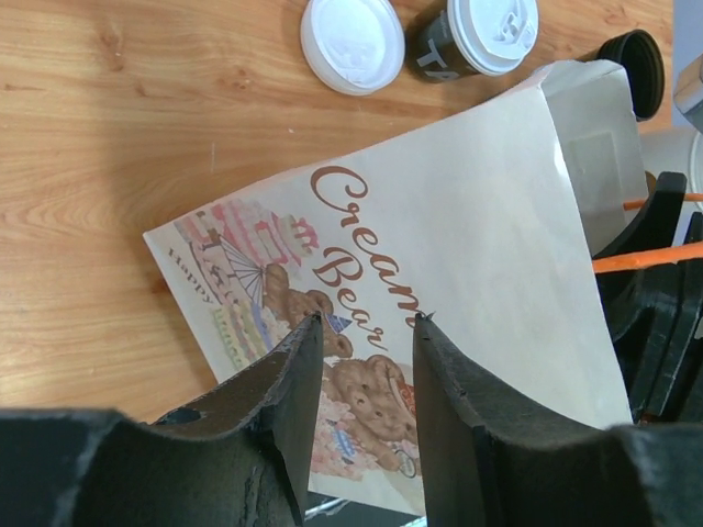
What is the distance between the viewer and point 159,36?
13.77 inches

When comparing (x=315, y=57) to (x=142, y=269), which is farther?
(x=315, y=57)

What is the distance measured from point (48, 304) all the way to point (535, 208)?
1.041 feet

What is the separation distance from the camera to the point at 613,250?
0.201 metres

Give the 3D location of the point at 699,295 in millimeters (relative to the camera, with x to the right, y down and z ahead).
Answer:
(104, 10, 136)

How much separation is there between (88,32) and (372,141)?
0.769 feet

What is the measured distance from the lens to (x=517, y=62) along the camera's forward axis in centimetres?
39.5

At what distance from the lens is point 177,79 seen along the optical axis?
35.7 centimetres

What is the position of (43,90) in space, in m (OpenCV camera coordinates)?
(-0.201, -0.113, 0.316)

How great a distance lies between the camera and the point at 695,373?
5.78 inches

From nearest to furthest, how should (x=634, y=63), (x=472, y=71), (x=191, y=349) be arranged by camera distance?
(x=191, y=349)
(x=472, y=71)
(x=634, y=63)

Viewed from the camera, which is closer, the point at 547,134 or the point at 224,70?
the point at 547,134

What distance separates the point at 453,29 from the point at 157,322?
322mm

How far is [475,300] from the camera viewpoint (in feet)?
0.536

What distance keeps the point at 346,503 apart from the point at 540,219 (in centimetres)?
38.7

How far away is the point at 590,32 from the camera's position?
608 mm

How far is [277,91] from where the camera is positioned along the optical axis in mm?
396

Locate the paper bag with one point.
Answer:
(468, 209)
